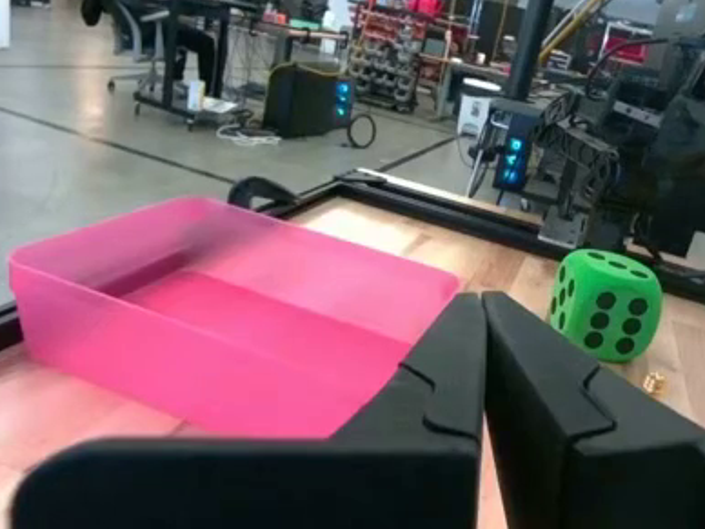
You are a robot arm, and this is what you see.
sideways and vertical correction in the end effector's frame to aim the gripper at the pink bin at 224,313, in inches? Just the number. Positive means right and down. (-6.8, 7.1)
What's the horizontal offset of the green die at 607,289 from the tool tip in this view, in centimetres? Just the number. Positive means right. 14.0
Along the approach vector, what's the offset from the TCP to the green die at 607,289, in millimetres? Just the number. 349
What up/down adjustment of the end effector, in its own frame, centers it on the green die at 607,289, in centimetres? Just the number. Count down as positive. 17.7
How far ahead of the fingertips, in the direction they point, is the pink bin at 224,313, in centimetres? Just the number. 31.2
